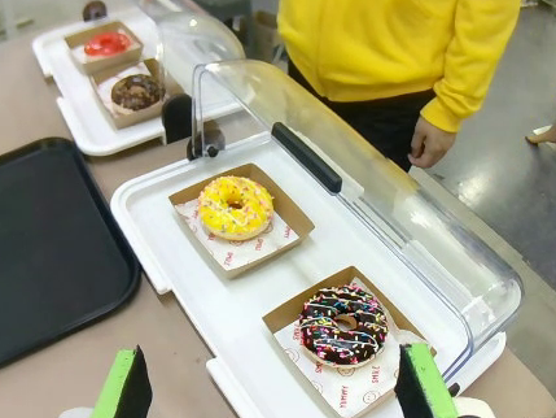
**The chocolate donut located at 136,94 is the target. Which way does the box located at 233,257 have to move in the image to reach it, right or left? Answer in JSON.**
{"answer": "left"}

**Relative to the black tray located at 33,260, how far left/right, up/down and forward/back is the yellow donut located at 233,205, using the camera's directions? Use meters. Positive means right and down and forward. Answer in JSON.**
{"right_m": 0.253, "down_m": -0.069, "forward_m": 0.064}

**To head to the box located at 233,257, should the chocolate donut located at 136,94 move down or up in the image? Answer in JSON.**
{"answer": "down"}

